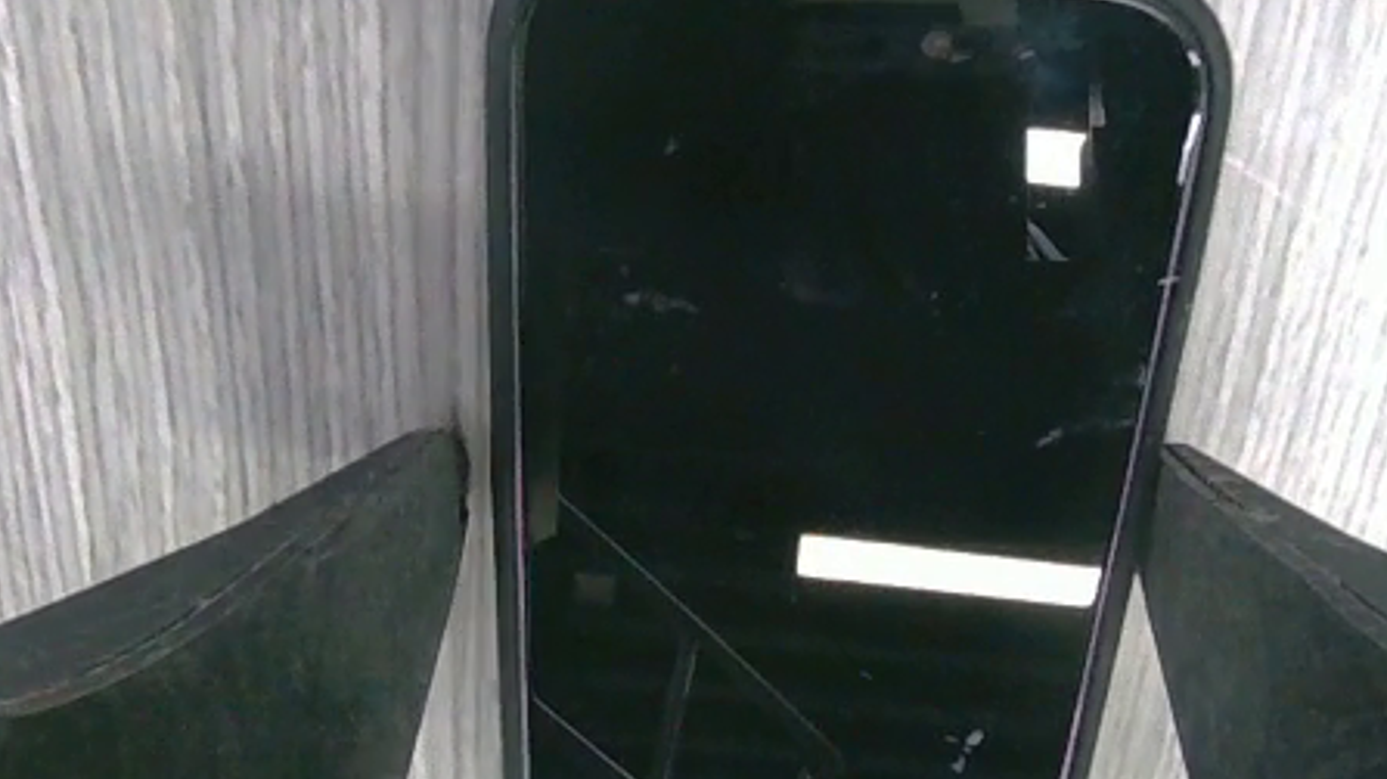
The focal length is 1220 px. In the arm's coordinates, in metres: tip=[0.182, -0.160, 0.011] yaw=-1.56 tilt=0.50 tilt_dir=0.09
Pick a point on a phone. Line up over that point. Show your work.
Phone: at (848, 206)
Spot straight below the gripper: (791, 477)
Offset right in the image ≈ 0.006 m
Offset up in the image ≈ 0.036 m
Image right, in the arm's axes = (cos(yaw), sin(yaw)) = (cos(-1.56), sin(-1.56)) = (0.011, -1.000)
Image up, in the arm's axes = (-sin(yaw), cos(yaw)) = (1.000, 0.011)
Move = offset right * image right + offset up * image up = 0.006 * (0.011, -1.000) + 0.036 * (1.000, 0.011) = (0.036, -0.006) m
New position = tip + move = (0.182, -0.160) + (0.036, -0.006) = (0.218, -0.166) m
Distance to move = sqrt(0.036^2 + (-0.006)^2) = 0.036 m
Lined up before moving (within 0.02 m)? 0.036 >= 0.02, so no
